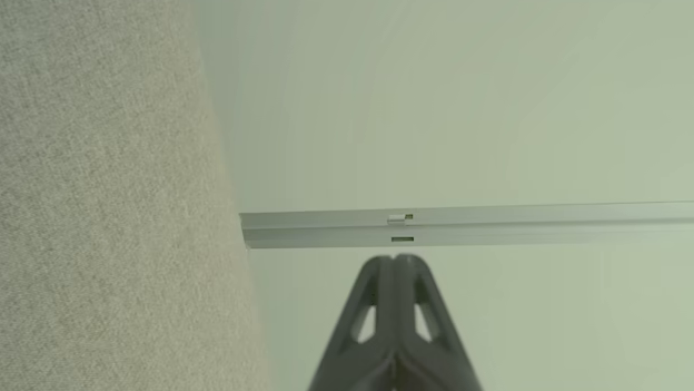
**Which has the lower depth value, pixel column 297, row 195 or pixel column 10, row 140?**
Closer: pixel column 10, row 140

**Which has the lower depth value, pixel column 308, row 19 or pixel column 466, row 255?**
Closer: pixel column 308, row 19

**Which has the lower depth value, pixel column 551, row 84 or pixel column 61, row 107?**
Closer: pixel column 61, row 107

